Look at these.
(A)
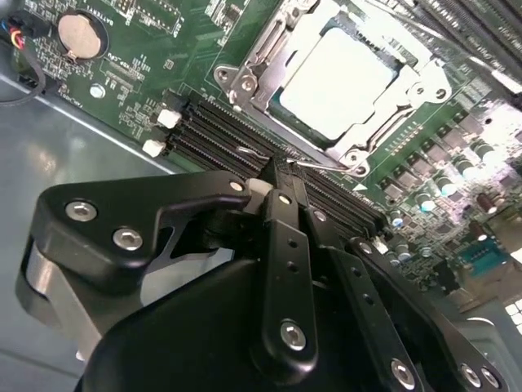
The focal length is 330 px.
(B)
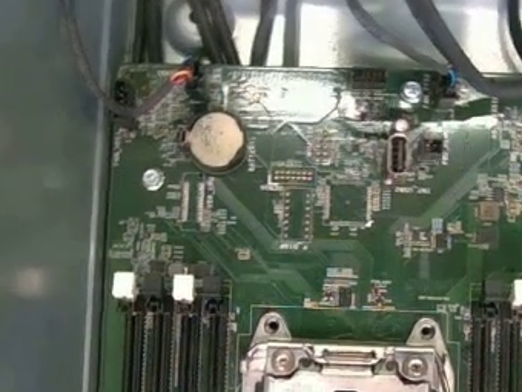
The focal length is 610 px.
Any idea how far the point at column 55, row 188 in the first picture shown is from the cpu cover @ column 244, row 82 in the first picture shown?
About 11 centimetres, straight-line.
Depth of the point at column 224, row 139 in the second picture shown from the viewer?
Roughly 23 centimetres from the viewpoint.
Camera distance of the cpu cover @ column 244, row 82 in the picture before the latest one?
Depth: 16 centimetres.
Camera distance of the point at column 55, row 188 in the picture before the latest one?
It's 7 centimetres away.
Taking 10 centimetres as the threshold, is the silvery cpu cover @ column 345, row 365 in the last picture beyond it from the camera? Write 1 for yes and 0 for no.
1
